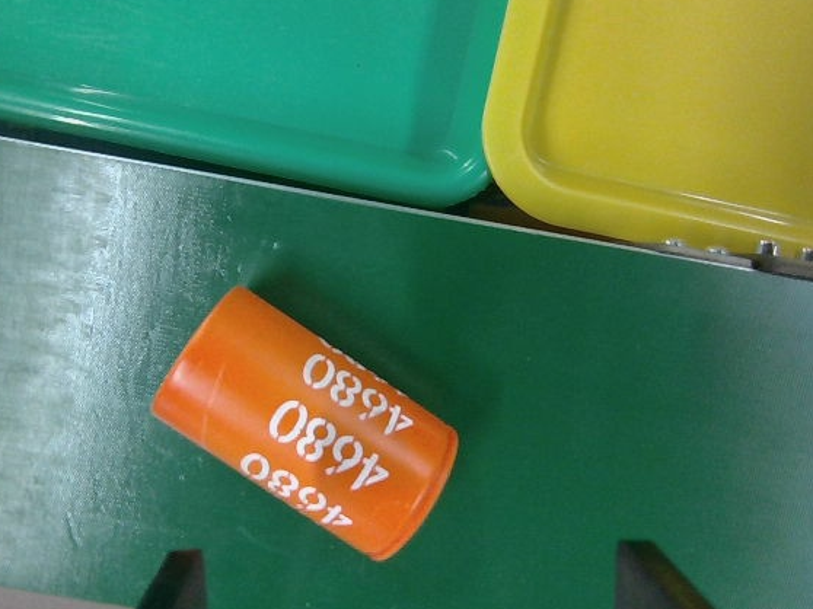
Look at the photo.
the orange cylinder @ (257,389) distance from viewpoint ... 18.5 centimetres
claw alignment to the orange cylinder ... 3.9 centimetres left, 3.5 centimetres up
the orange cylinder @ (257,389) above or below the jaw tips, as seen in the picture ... above
